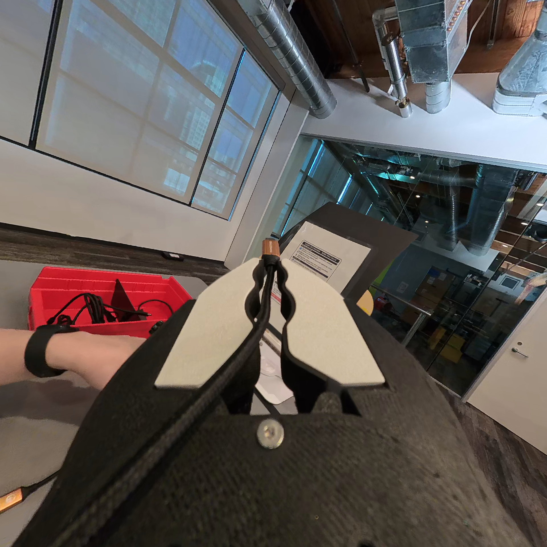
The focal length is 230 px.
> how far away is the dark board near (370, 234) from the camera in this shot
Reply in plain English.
The dark board near (370, 234) is at a depth of 60.2 cm.
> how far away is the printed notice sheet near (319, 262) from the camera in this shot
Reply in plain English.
The printed notice sheet near (319, 262) is at a depth of 57.7 cm.
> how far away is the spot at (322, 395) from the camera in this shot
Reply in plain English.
The spot at (322, 395) is at a depth of 6.2 cm.
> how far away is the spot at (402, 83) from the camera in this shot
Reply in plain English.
The spot at (402, 83) is at a depth of 218.7 cm.
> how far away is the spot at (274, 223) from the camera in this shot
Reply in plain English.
The spot at (274, 223) is at a depth of 396.7 cm.
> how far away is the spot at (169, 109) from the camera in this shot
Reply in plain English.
The spot at (169, 109) is at a depth of 259.2 cm.
